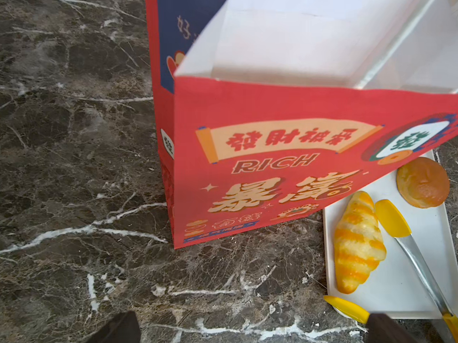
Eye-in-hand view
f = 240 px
Give the horizontal offset in the image from the fingertips to the white tray @ (x=393, y=293). Use a full sentence. The off-center distance of the white tray @ (x=393, y=293) from the gripper centerline is 233 mm to the right.
How far is the croissant @ (x=360, y=248) beyond where the jaws currently end, along the gripper axis? Use a full sentence. Moving straight along its axis, the tool tip reaches the level of the croissant @ (x=360, y=248) after 208 mm.
For alignment with the croissant @ (x=360, y=248), what lateral step should the arm take? Use a full sentence. For the fingers to line up with the croissant @ (x=360, y=248), the hand should shift 156 mm to the right.
Still short of the white tray @ (x=393, y=293) after the jaws advance 400 mm straight ahead? no
